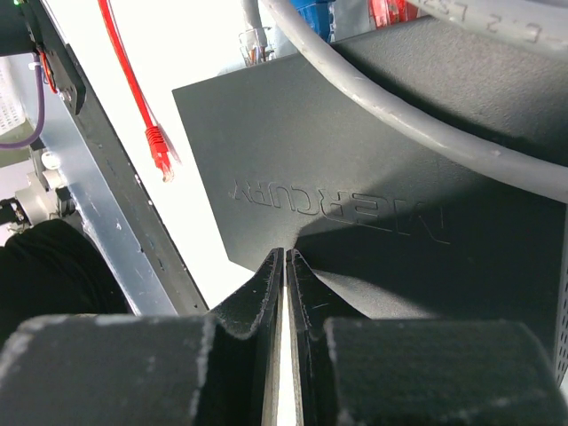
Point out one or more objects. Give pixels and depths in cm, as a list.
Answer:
- black Mercury switch (355, 177): 10.7 cm

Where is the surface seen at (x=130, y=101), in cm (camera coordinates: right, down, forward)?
(-13.1, -9.4, 28.6)

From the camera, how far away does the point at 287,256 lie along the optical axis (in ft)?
0.458

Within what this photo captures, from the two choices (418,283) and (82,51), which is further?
(82,51)

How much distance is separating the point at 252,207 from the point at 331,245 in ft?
0.158

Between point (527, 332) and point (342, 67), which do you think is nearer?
point (527, 332)

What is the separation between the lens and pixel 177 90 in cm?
16.7

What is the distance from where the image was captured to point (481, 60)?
7.1 centimetres

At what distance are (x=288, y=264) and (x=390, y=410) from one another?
0.102 m

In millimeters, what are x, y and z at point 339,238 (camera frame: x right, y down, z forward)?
(18, 8, 124)

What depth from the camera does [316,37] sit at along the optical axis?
0.312ft

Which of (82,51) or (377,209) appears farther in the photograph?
(82,51)

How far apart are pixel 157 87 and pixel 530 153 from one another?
23.1cm

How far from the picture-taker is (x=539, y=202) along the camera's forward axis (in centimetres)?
7.3

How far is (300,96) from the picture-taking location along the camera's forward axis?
0.109 m

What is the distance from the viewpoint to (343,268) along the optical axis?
129 mm

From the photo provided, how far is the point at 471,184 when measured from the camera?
0.269 ft
